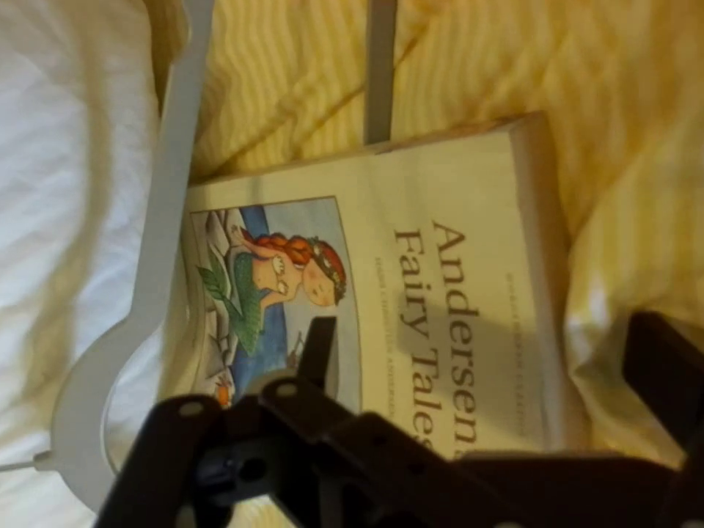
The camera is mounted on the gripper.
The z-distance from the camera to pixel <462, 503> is 2.9 inches.
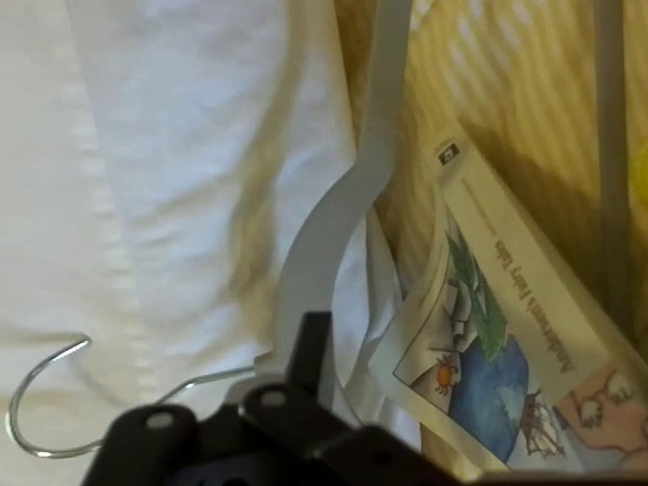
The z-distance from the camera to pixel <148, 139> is 8.2 inches.
